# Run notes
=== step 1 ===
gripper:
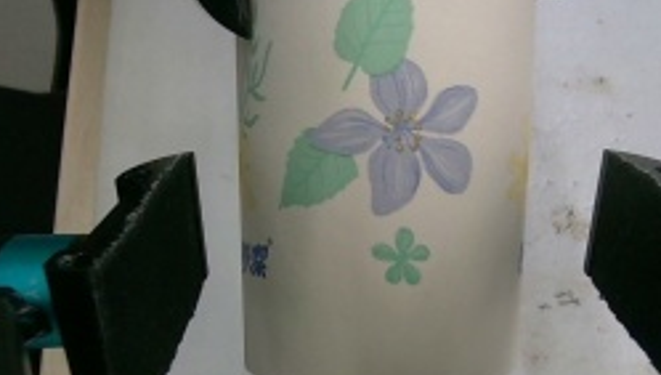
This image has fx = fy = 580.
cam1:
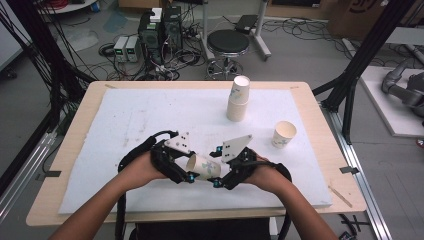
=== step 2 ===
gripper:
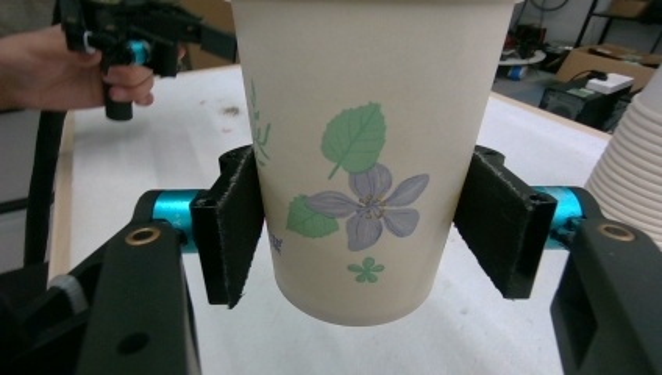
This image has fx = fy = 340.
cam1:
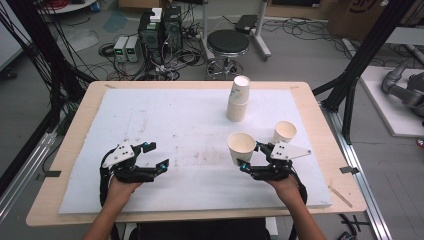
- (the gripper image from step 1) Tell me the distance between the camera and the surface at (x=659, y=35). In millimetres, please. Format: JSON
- {"result_mm": 275}
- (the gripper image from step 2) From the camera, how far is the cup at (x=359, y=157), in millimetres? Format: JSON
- {"result_mm": 69}
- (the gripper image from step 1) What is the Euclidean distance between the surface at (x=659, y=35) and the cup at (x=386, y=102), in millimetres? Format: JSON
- {"result_mm": 251}
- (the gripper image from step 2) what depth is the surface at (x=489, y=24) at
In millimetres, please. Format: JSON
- {"result_mm": 62}
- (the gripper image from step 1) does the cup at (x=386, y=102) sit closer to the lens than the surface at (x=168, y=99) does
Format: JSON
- {"result": true}
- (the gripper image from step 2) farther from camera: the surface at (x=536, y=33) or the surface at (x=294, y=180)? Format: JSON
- {"result": "surface at (x=536, y=33)"}
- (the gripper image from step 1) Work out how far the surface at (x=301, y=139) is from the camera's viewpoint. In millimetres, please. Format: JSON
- {"result_mm": 85}
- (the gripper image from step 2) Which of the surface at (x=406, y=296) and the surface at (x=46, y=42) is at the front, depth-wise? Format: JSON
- {"result": "surface at (x=406, y=296)"}
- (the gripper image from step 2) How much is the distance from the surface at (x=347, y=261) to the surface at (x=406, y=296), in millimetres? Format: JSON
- {"result_mm": 23}
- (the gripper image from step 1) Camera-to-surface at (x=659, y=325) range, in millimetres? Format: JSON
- {"result_mm": 76}
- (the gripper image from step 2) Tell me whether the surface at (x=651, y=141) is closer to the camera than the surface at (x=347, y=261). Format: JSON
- {"result": false}
